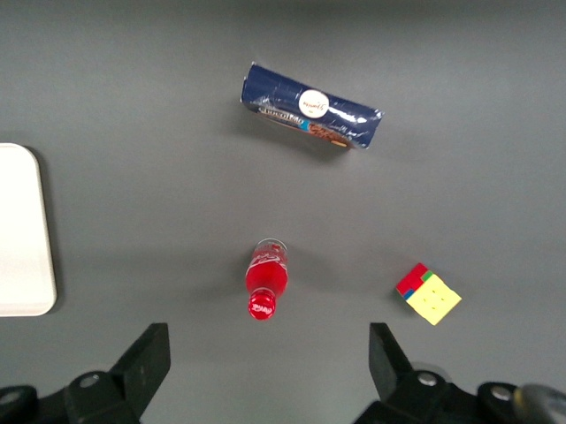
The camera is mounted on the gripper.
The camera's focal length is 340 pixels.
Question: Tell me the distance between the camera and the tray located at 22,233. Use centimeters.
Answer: Approx. 51.6 cm

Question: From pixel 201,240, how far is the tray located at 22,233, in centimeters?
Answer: Approx. 27.3 cm

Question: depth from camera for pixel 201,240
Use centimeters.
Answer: Approx. 52.4 cm

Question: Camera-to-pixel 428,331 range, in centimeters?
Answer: Approx. 55.1 cm

